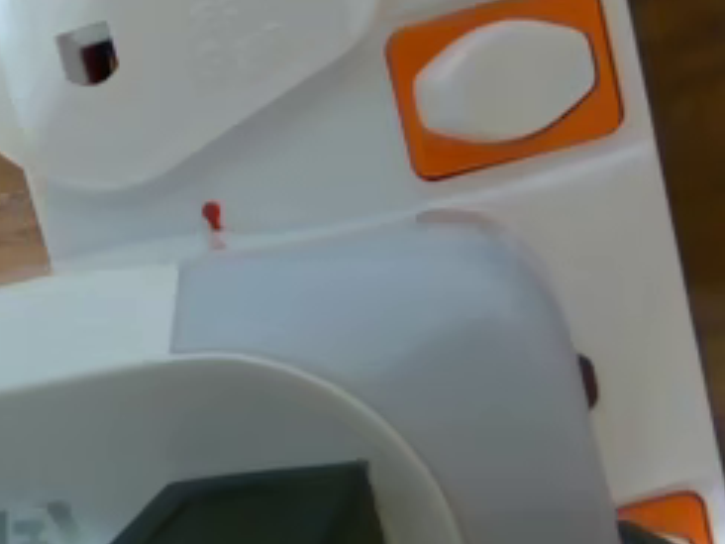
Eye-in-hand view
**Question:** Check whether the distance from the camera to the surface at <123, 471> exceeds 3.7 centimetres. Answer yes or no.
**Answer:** yes

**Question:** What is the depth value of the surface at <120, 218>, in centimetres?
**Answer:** 10.4 centimetres

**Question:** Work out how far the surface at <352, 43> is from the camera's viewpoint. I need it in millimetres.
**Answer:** 97 millimetres

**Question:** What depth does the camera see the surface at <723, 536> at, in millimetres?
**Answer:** 114 millimetres

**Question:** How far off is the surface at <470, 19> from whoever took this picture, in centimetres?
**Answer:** 9.9 centimetres

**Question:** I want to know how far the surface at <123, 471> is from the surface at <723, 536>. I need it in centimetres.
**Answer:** 6.9 centimetres

